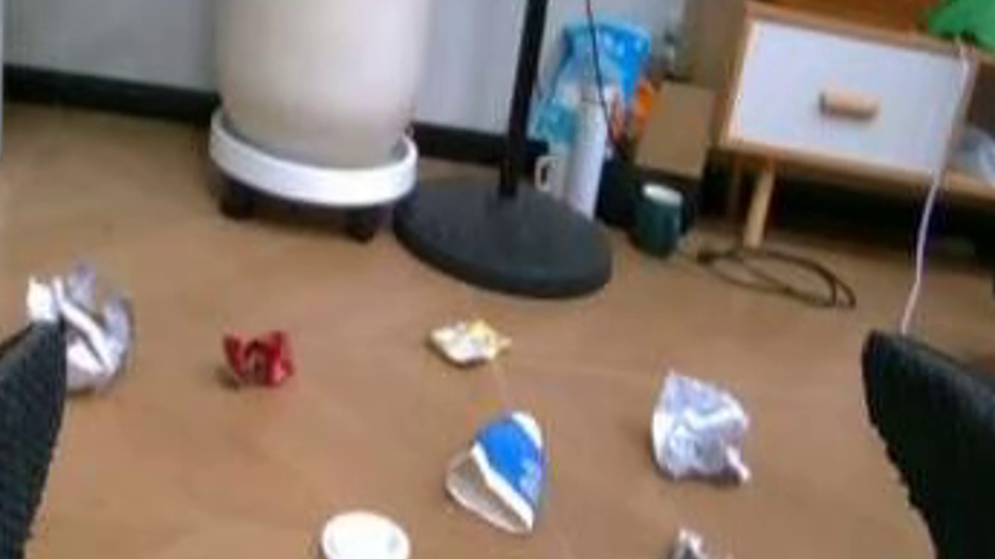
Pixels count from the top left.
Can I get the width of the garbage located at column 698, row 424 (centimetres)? 11.8 cm
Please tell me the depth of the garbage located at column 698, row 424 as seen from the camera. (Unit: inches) 47.8 in
